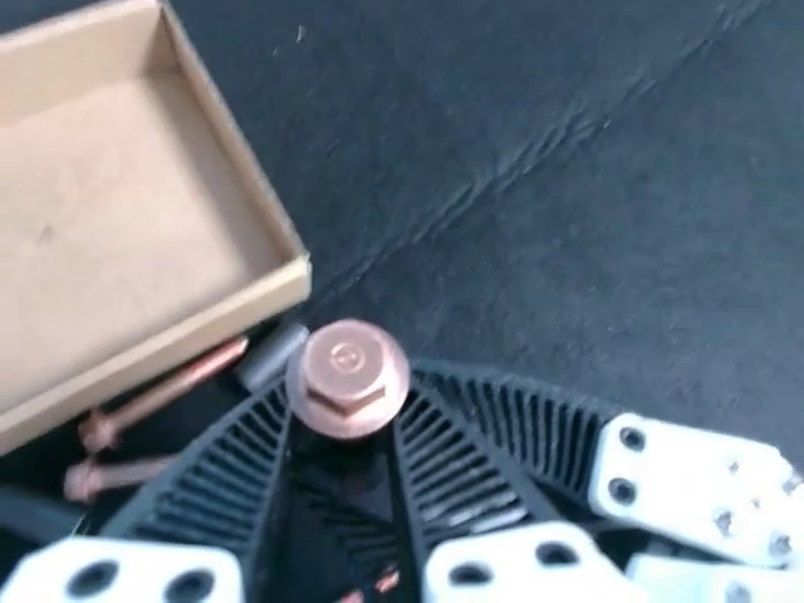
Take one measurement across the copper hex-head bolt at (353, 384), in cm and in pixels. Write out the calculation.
Physical span ≈ 2.1 cm
Edge pixels: (305, 343), (392, 418)
Span in the image = √((392 − 305)² + (418 − 343)²) = 115 px
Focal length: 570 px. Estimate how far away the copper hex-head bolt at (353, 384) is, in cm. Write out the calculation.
Distance = focal length × physical span / span in the image = 570 × 2.1 / 115 = 10.4 cm
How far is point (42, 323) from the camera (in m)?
0.240
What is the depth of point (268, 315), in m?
0.253
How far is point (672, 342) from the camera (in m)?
0.288
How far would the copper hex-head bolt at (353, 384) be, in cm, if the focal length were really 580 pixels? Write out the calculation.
Distance = focal length × physical span / span in the image = 580 × 2.1 / 115 = 10.6 cm
